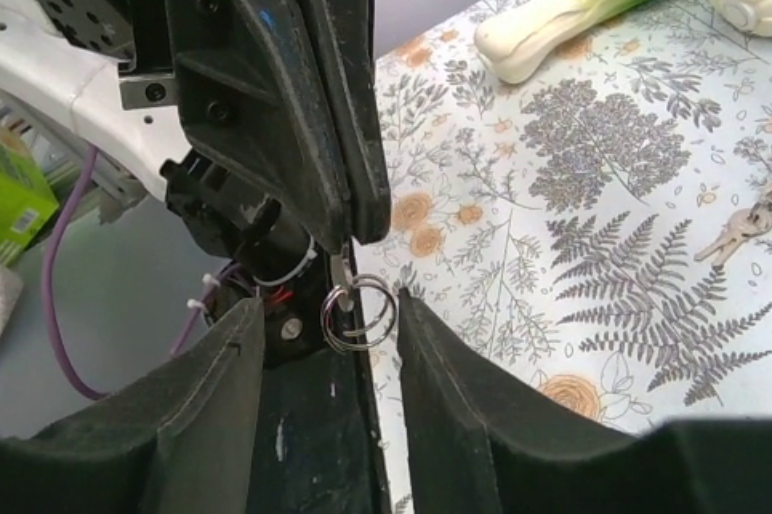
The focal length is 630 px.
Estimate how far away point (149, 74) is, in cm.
18.6
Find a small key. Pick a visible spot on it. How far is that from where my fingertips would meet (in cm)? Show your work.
Where the fingertips would meet: at (331, 310), depth ≈ 14.9 cm
Small key: at (747, 223), depth ≈ 35.8 cm
Forward = object depth - fingertip depth = 35.8 - 14.9 = 20.9 cm
Right of the fingertips ≈ 23.7 cm
Down from the fingertips ≈ -2.3 cm
Distance = sqrt(forward^2 + right^2 + down^2) = sqrt(20.9^2 + 23.7^2 + (-2.3)^2) = 31.7 cm
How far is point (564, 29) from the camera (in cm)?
51.7
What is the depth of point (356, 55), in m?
0.14
